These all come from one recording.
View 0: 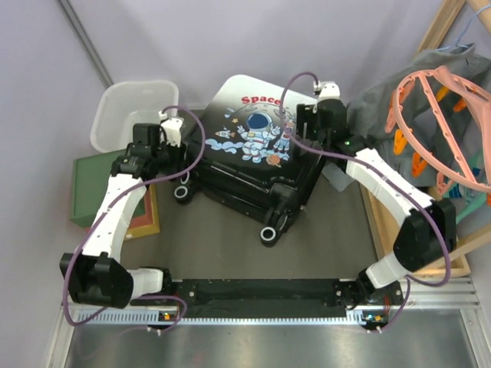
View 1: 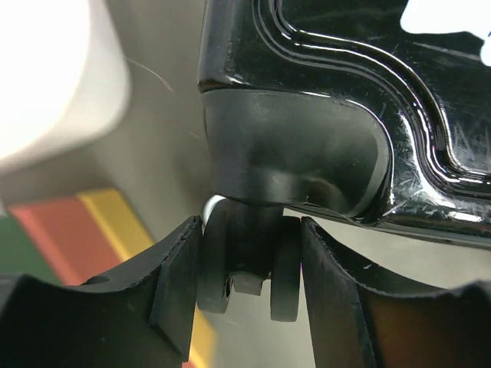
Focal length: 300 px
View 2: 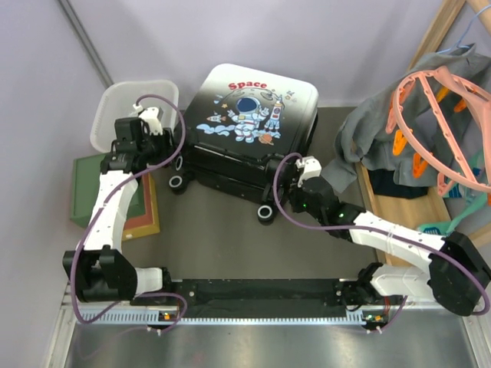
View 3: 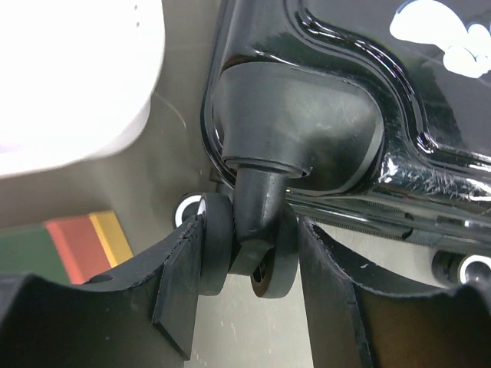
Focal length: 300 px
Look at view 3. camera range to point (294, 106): 12.4 cm
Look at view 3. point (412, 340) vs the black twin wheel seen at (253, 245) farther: the black twin wheel seen at (253, 245)
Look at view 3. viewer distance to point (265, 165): 12.2 cm
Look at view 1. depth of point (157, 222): 34.1 cm
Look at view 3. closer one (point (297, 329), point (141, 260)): point (141, 260)
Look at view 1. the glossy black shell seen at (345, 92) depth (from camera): 11.4 cm
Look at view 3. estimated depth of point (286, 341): 35.6 cm
